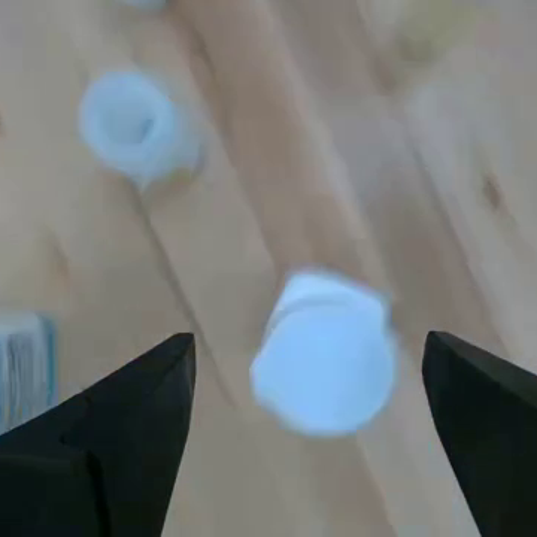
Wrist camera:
depth at the small whitish bottle (millimetres):
138
the small whitish bottle_width (millimetres):
40
